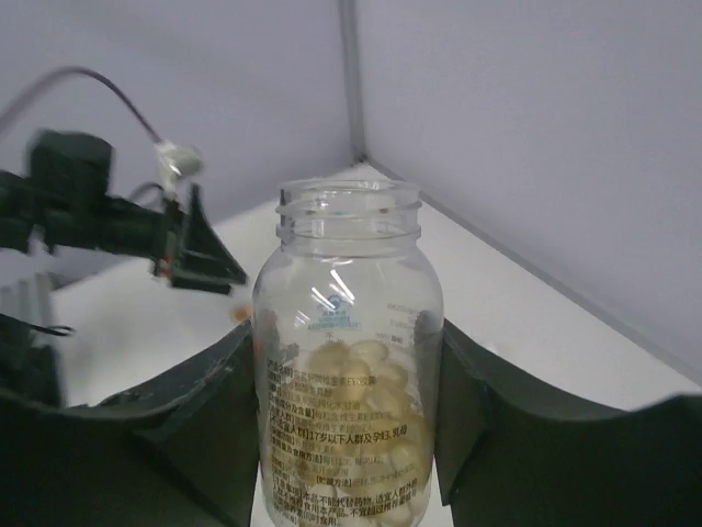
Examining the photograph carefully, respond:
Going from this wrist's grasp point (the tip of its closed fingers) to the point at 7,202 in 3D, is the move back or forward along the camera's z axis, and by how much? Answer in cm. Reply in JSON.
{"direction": "forward", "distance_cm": 25.3}

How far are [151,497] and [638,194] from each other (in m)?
0.614

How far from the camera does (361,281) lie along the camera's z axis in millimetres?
99

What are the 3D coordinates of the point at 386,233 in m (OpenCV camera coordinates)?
(0.008, -0.008, 0.098)

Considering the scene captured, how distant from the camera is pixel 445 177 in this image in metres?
0.819

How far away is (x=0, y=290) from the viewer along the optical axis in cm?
79.0

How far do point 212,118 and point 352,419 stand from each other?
86.3 centimetres

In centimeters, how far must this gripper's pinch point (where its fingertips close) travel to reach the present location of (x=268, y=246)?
68.6

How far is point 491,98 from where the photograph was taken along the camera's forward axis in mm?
647

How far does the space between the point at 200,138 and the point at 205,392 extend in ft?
2.868

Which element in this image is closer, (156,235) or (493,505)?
(493,505)

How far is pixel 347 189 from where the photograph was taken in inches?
3.80

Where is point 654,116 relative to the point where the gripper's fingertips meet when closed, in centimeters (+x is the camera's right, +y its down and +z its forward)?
(34.0, -18.5, 32.4)

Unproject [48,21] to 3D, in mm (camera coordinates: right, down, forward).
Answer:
(-454, -366, 633)

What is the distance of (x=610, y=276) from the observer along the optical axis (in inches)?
23.88

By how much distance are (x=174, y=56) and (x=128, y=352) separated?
1.692 feet

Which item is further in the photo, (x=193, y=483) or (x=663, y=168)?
(x=663, y=168)

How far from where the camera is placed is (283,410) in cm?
10.4

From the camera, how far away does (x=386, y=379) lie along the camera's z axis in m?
0.101

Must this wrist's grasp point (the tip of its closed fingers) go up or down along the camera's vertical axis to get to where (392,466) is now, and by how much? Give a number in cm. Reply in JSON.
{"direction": "down", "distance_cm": 3.2}

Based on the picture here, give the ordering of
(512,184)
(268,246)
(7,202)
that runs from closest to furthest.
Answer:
(7,202)
(512,184)
(268,246)

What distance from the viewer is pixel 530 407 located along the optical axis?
0.065m

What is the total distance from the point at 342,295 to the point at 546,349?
57.7 centimetres

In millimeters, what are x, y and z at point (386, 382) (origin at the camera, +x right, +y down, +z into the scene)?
(8, 27, 101)

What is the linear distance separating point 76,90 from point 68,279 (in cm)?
37.4

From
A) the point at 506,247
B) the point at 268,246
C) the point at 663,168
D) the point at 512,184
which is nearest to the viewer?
the point at 663,168

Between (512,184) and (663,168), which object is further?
(512,184)
